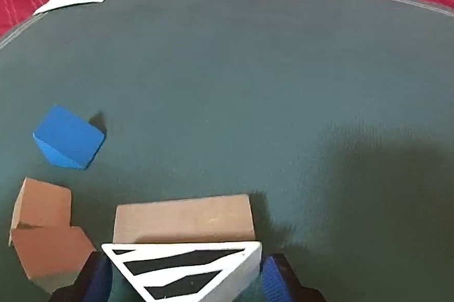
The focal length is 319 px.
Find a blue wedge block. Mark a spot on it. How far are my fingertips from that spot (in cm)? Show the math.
Where the fingertips would meet: pixel (188, 263), depth: about 12.9 cm
Blue wedge block: pixel (70, 138), depth: about 18.1 cm
Ahead = object depth - fingertip depth = 18.1 - 12.9 = 5.2 cm
Right of the fingertips: about -6.9 cm
Down from the fingertips: about -5.9 cm
Total distance = sqrt(ahead^2 + right^2 + down^2) = sqrt(5.2^2 + (-6.9)^2 + (-5.9)^2) = 10.5 cm
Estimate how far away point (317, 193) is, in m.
0.15
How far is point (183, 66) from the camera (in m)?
0.24
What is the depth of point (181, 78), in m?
0.23
